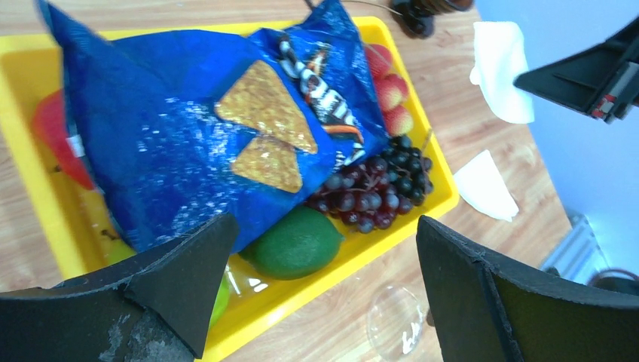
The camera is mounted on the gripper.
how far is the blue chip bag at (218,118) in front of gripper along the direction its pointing 7.2 cm
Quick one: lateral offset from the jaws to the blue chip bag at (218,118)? left 6.3 cm
